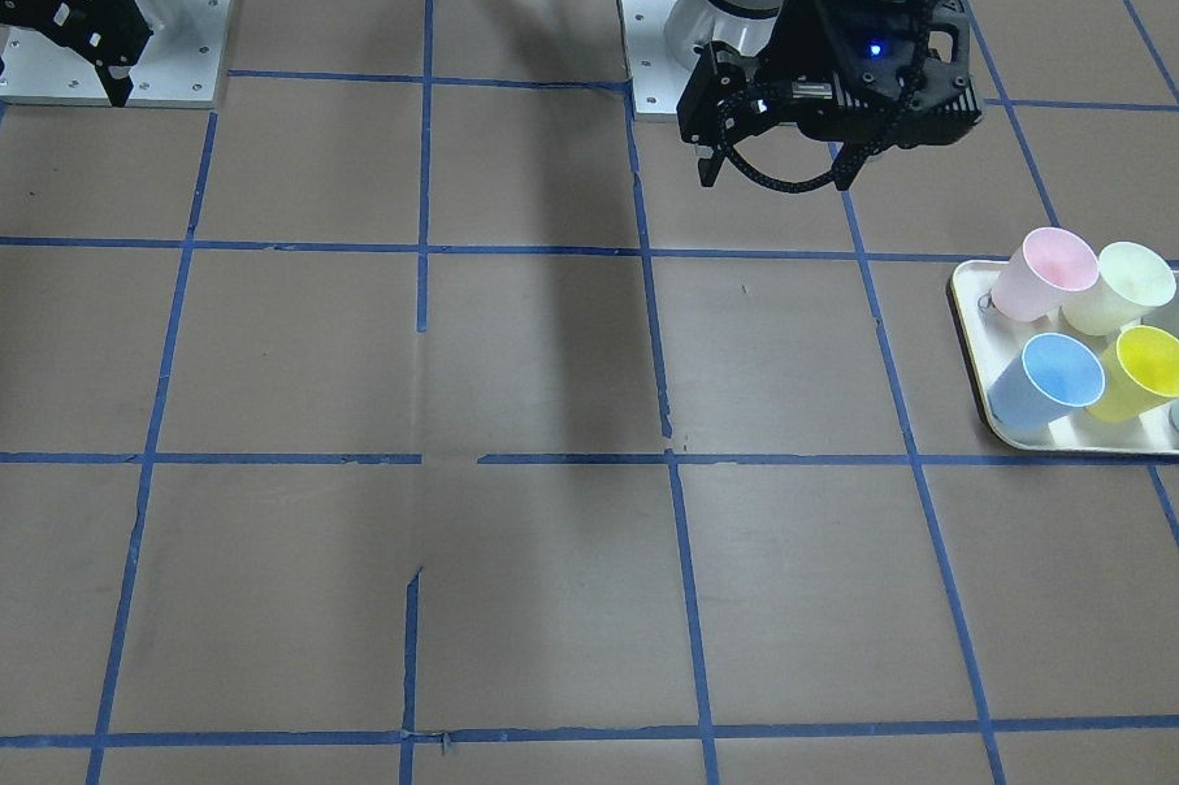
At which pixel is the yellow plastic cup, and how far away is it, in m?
(1145, 367), 0.891 m
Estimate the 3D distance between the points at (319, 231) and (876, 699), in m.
0.692
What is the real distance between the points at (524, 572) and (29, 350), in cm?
53.1
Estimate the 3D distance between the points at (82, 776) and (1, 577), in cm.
18.3
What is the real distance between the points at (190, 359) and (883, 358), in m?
0.704
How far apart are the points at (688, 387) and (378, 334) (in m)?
0.315
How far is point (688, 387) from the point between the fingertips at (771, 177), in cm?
33.2
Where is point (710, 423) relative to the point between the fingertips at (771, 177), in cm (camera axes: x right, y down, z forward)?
2.4, 19.6, 27.0
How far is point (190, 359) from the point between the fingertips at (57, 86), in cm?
34.4
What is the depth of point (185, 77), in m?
1.061
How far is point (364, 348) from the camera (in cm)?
90.6
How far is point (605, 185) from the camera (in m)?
1.028
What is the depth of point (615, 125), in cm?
106.5
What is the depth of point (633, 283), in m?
0.956
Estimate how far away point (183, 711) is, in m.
0.736
